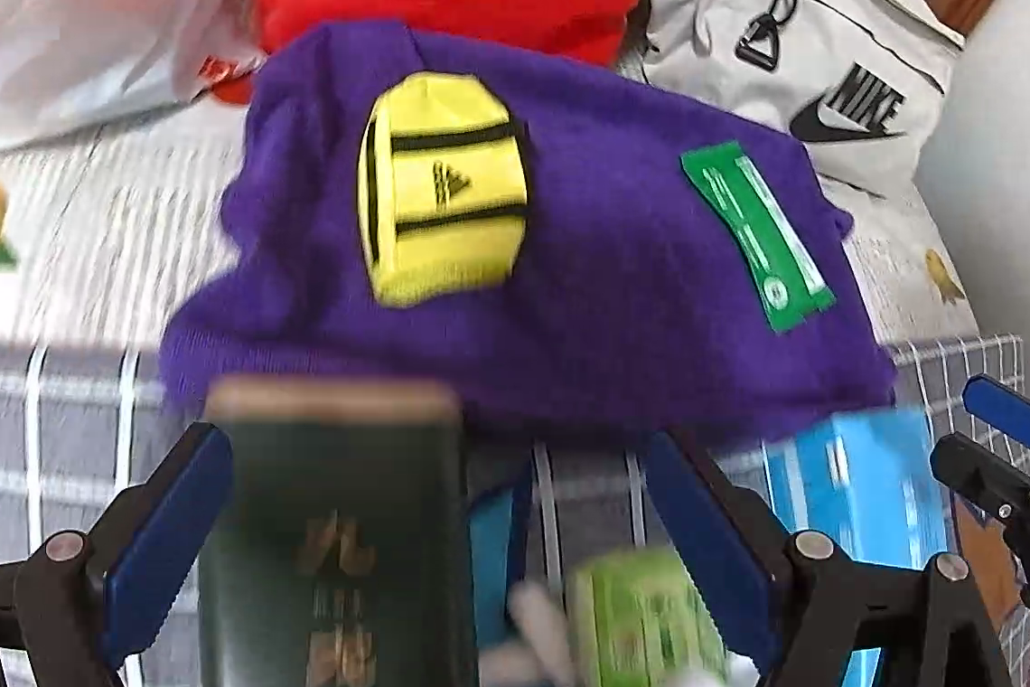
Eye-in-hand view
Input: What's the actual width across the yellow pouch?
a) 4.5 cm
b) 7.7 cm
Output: b)
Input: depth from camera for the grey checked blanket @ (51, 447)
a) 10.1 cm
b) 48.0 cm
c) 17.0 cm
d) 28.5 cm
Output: c)
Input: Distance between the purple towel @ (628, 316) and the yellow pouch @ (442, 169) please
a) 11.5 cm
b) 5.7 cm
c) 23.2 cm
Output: a)
